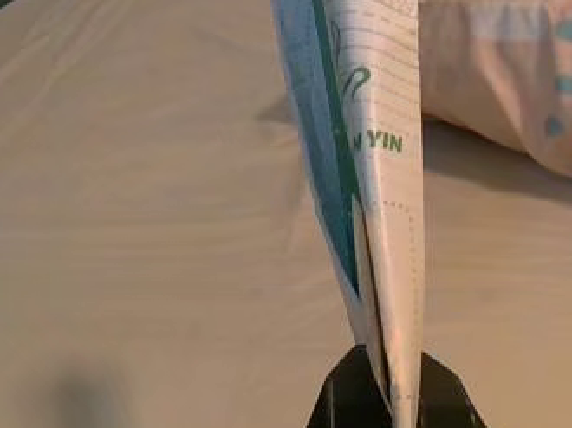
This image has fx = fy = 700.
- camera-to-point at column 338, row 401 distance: 7.8 cm.
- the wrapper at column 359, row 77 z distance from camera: 9.1 cm.
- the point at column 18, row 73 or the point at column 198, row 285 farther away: The point at column 18, row 73.
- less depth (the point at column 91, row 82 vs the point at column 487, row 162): The point at column 487, row 162.
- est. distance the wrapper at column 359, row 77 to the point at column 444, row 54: 39.8 cm.
